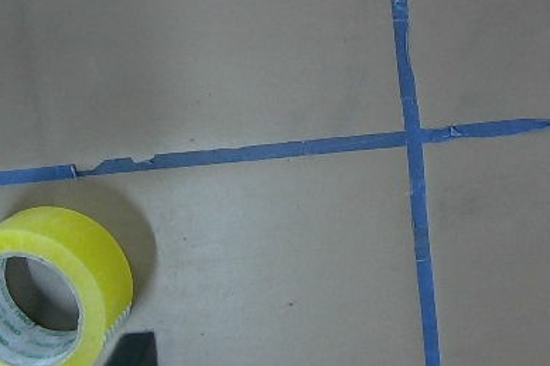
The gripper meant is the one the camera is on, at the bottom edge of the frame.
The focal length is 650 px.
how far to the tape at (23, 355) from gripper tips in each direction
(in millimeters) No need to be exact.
200 millimetres to the left, 131 millimetres down and 263 millimetres forward
